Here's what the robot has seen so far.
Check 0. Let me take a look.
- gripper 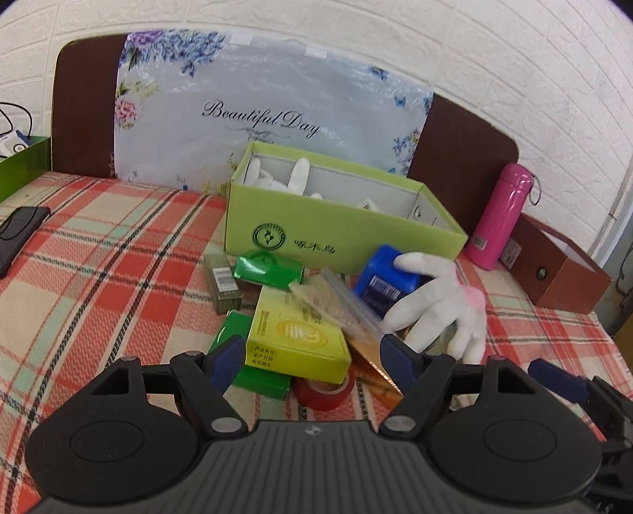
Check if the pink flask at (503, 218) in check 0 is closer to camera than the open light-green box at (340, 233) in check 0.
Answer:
no
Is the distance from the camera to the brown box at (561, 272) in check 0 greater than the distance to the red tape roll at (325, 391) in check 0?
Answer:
yes
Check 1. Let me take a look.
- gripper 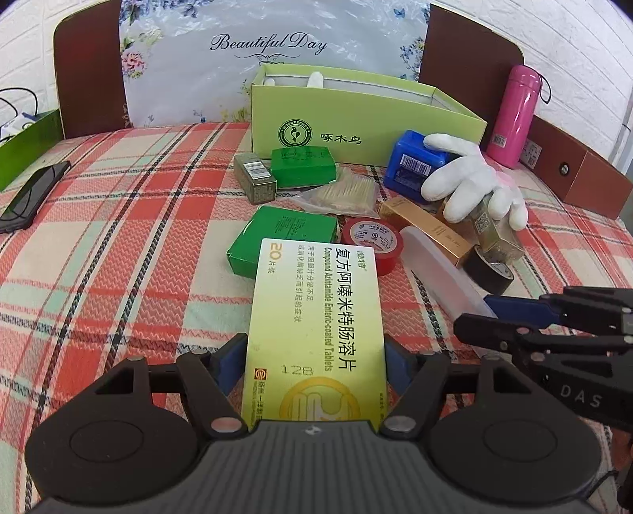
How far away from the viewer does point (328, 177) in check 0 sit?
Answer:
Looks like 0.425 m.
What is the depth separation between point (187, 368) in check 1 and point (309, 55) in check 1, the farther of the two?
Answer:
Point (309, 55) in check 1 is 0.270 m farther back.
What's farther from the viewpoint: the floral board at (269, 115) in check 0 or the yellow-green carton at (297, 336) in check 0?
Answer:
The floral board is deeper.
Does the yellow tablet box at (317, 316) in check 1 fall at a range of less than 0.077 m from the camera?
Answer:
no
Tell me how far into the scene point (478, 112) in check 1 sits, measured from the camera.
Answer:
Maybe 0.420 m.
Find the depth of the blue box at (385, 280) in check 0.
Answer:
Maybe 0.279 m.
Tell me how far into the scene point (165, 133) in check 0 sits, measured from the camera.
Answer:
The depth is 0.376 m.
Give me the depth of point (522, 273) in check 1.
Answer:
The depth is 0.235 m.
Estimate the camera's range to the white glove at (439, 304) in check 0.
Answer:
I'd estimate 0.260 m.
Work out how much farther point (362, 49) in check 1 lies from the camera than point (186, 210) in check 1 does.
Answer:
Just about 0.109 m.
